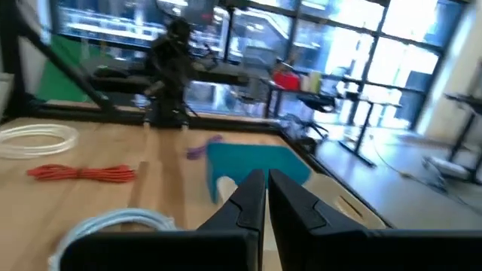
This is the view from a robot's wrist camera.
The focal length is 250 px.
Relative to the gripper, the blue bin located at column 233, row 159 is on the left.
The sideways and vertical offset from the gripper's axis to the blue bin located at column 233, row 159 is 0.036 meters left and 0.161 meters down.
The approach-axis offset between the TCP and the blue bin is 0.350 meters.
